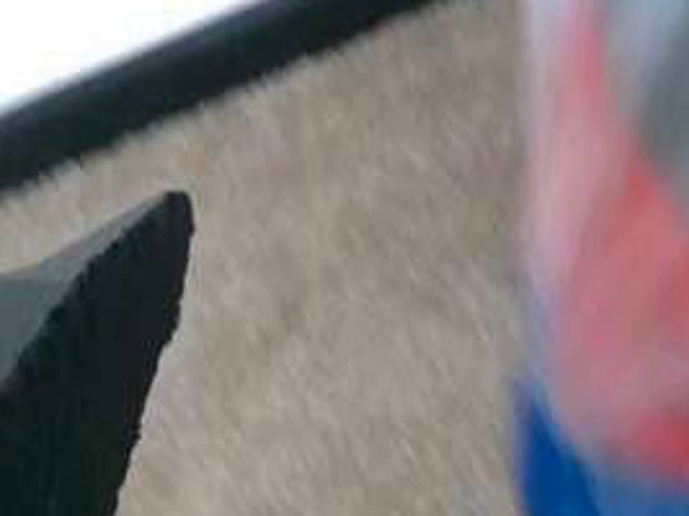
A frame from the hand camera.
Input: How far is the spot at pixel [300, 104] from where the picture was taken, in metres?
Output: Roughly 0.547 metres.
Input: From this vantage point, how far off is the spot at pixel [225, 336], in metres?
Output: Roughly 0.496 metres.
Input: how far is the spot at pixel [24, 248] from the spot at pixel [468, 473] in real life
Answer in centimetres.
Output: Roughly 29.1 centimetres.
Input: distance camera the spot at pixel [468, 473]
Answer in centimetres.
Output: Roughly 44.1 centimetres.
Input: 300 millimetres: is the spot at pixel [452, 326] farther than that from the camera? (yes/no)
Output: Yes.
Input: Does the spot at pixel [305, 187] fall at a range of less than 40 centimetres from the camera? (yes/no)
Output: No.
